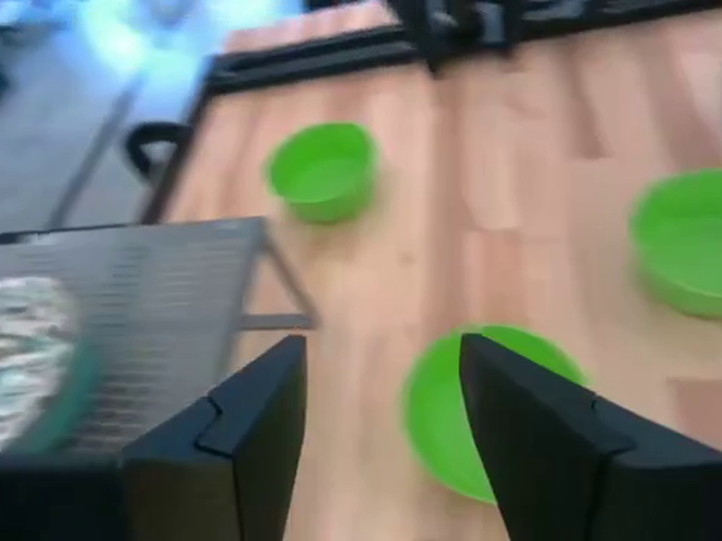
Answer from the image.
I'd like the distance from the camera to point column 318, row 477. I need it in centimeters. 36.1 centimeters
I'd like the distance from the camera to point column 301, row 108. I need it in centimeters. 64.8 centimeters
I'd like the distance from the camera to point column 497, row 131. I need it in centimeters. 53.3 centimeters
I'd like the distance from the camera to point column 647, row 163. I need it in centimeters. 46.0 centimeters
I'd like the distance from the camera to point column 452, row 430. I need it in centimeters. 35.4 centimeters
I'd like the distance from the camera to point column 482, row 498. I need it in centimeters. 31.3 centimeters
